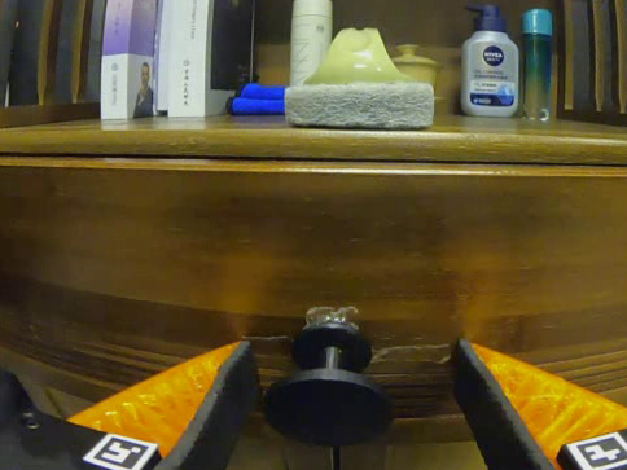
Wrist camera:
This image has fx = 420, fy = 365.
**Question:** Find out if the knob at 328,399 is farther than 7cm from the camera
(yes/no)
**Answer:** Yes.

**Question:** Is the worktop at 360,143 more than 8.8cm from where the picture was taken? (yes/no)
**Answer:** Yes.

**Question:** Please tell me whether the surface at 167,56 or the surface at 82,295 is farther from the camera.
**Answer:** The surface at 167,56.

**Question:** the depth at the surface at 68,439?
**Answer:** 7.3cm.

